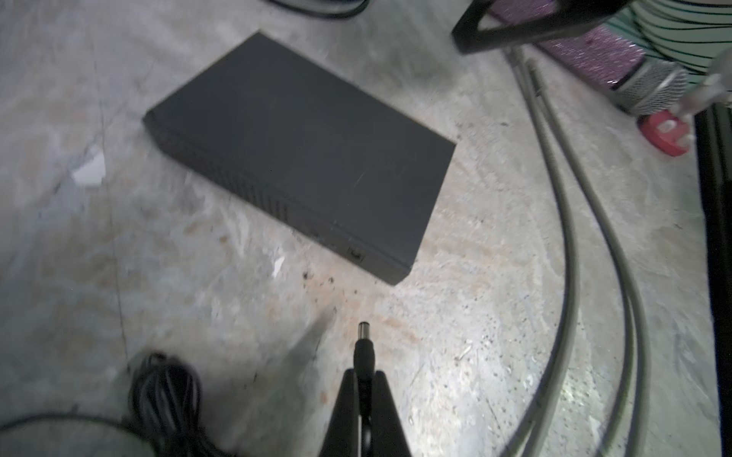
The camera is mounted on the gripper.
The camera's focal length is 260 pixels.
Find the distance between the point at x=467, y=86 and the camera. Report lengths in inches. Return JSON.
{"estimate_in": 10}
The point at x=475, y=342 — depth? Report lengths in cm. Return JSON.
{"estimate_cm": 15}
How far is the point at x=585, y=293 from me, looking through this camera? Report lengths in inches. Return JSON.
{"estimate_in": 7}
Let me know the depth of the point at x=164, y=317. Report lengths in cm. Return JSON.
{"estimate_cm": 12}
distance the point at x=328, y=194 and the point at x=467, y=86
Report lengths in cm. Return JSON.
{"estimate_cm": 21}
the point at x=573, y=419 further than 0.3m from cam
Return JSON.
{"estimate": false}
